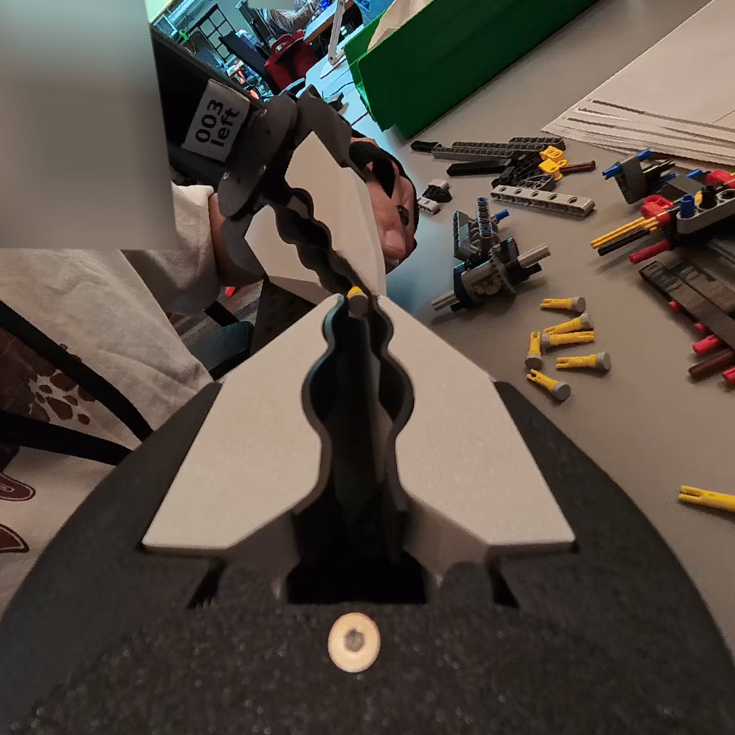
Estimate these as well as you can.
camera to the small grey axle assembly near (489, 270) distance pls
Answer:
24.0 cm
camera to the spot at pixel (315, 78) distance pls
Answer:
129.9 cm
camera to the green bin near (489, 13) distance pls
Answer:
42.4 cm
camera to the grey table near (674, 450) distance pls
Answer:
15.7 cm
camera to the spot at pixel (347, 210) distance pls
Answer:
17.1 cm
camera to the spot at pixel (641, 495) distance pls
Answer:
15.4 cm
